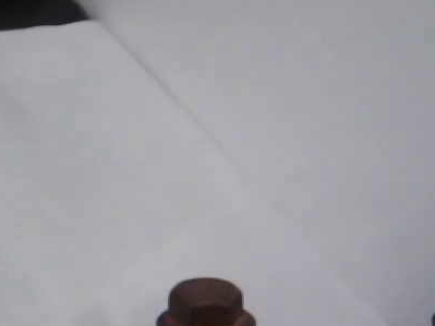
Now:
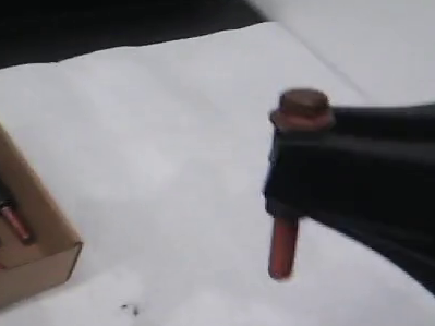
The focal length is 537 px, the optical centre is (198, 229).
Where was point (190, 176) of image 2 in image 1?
[1, 181]
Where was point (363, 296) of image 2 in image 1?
hidden
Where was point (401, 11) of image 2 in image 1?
[214, 25]
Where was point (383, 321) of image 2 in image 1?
out of view
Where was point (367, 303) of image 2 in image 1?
hidden
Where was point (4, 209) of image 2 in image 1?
out of view
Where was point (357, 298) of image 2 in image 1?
hidden
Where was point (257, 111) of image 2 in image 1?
[78, 114]
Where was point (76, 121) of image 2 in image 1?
out of view
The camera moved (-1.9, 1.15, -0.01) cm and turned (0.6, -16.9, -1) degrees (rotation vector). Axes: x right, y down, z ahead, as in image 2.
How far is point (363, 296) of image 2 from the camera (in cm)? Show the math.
Same point in image 1: hidden, so can't triangulate
Depth ≈ 50.4 cm
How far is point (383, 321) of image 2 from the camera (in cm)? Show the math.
Same point in image 1: out of view, so can't triangulate
Depth ≈ 49.4 cm
